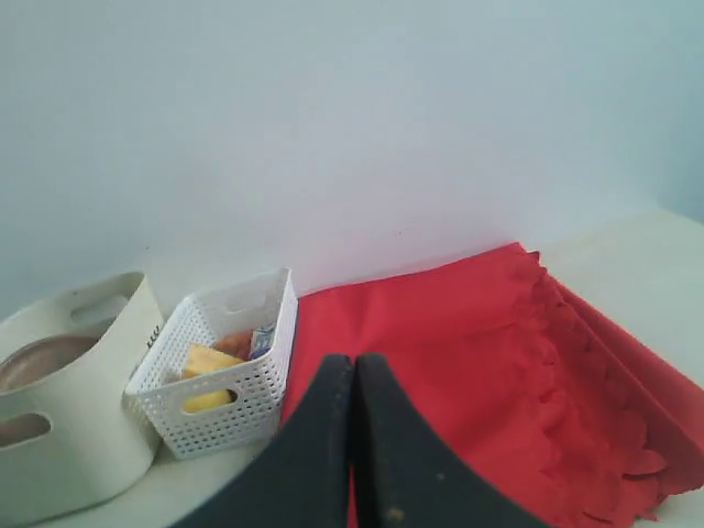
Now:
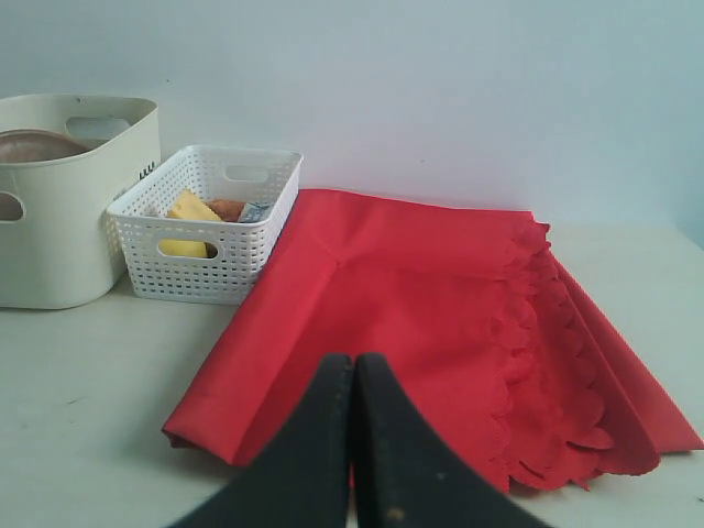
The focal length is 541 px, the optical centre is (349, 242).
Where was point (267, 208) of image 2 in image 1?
[272, 331]
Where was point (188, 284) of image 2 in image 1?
[221, 433]
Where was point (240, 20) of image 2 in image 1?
[195, 172]
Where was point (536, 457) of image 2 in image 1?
[596, 501]
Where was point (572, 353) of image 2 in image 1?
[599, 377]
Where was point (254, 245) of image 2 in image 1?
[268, 376]
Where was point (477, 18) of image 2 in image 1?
[401, 96]
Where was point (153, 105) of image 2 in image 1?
[141, 275]
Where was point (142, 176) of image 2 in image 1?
[150, 344]
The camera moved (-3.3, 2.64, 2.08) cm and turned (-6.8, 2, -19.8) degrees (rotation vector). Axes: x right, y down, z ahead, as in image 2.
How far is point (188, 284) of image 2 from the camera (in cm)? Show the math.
In image 1: (221, 433)
Lens distortion: small
Without the rotation = (221, 433) rotated by (6.8, -2, 19.8) degrees = (160, 310)
Disparity in x = 160 - 188 = -28 px
Pixels from centre = 160 - 349 = -189 px
Depth = (focal length * move right - pixels from centre * move ahead) / disparity = (541 * (-3.3) - (-189) * 2.08) / (-28) = (-1785.3 - (-393.12)) / (-28) = -1392.18 / (-28) = 49.7 cm
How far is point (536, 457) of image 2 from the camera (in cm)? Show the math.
In image 1: (596, 501)
Lens distortion: small
Without the rotation = (596, 501) rotated by (6.8, -2, 19.8) degrees = (477, 484)
Disparity in x = 477 - 536 = -59 px
Pixels from centre = 477 - 349 = 128 px
Depth = (focal length * move right - pixels from centre * move ahead) / disparity = (541 * (-3.3) - 128 * 2.08) / (-59) = (-1785.3 - 266.24) / (-59) = -2051.54 / (-59) = 34.8 cm
